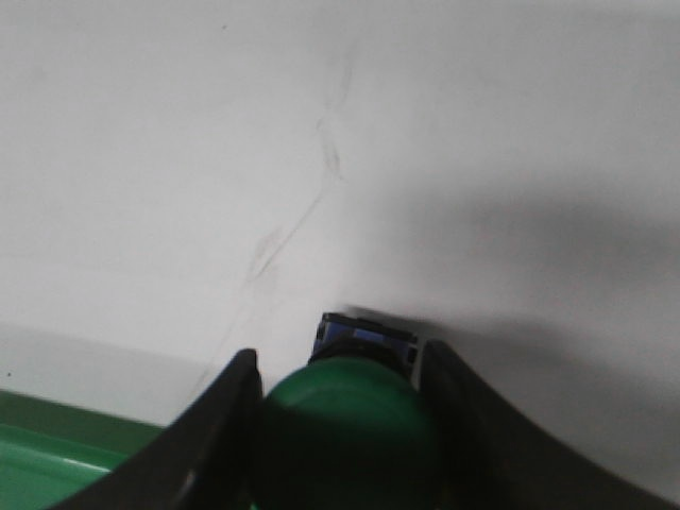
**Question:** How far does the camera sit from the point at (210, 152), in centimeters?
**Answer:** 19.0 centimeters or so.

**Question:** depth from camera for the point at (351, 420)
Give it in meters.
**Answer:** About 0.091 meters.

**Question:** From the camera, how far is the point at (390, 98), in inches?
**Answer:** The camera is 7.2 inches from the point at (390, 98).

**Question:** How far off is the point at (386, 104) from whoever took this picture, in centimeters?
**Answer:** 18.2 centimeters.

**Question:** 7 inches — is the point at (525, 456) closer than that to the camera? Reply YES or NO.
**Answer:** YES.

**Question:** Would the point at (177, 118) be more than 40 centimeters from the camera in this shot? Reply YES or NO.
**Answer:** NO.

